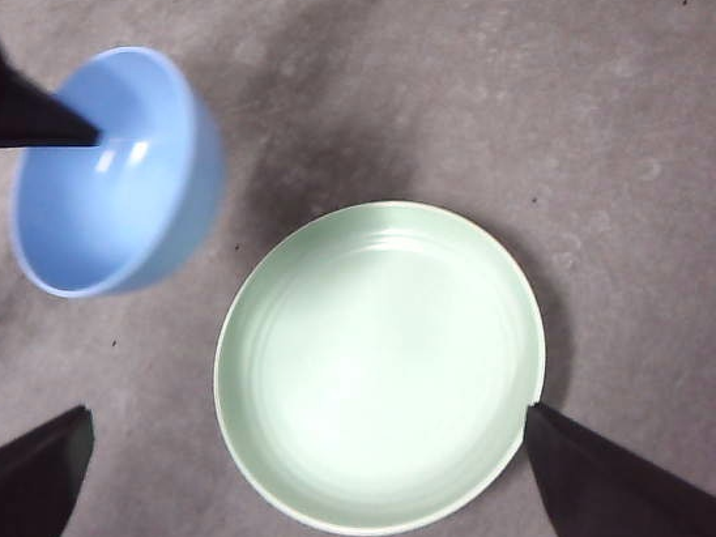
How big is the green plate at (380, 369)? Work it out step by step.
Actual size ≈ 19.5 cm
Edge pixels: (379, 203), (379, 533)
Size in the image = 533 − 203 = 330 px
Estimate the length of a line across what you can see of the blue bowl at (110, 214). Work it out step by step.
Actual size ≈ 13.2 cm
Edge pixels: (57, 294), (181, 74)
Size in the image = √((181 − 57)² + (294 − 74)²) = 253 px
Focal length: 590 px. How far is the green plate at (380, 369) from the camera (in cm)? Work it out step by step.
Depth = focal length × actual size / size in the image = 590 × 19.5 / 330 = 34.9 cm
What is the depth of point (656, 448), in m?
0.289
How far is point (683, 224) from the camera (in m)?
0.325
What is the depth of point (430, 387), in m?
0.340
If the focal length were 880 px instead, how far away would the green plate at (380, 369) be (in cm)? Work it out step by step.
Depth = focal length × actual size / size in the image = 880 × 19.5 / 330 = 52.0 cm
